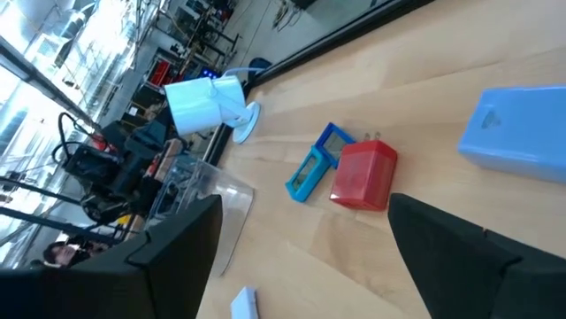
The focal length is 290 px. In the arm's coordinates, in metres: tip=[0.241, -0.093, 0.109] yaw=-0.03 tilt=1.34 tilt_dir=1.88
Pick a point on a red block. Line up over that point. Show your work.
Red block: at (364, 175)
Spot straight below the gripper: (486, 284)
Offset right in the image ≈ -0.038 m
Offset up in the image ≈ 0.095 m
Image right, in the arm's axes = (cos(yaw), sin(yaw)) = (cos(-0.03), sin(-0.03)) = (1.000, -0.030)
Image up, in the arm's axes = (-sin(yaw), cos(yaw)) = (0.030, 1.000)
Move = offset right × image right + offset up × image up = -0.038 × (1.000, -0.030) + 0.095 × (0.030, 1.000) = (-0.035, 0.096) m
New position = tip + move = (0.241, -0.093) + (-0.035, 0.096) = (0.206, 0.003) m
Length of the move = √((-0.035)² + 0.096²) = 0.102 m
Lined up to begin with (within 0.02 m)? 0.102 ≥ 0.02, so no
